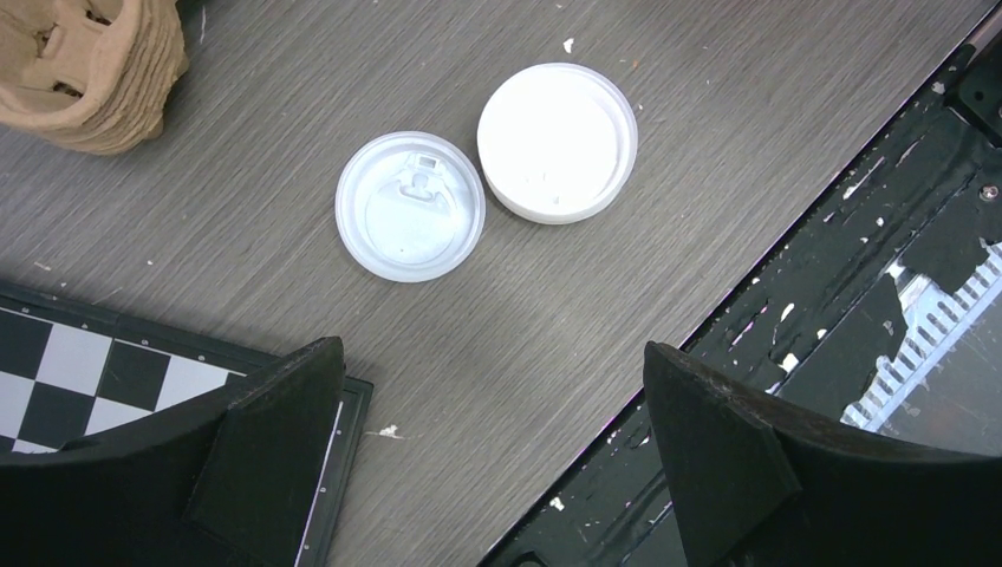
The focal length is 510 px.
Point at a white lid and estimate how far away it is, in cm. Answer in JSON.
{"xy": [408, 201], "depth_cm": 32.4}
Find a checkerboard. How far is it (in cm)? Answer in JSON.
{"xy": [89, 380], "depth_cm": 30.1}
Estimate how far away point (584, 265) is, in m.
0.334
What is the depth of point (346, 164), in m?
0.332
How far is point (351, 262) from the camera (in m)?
0.330
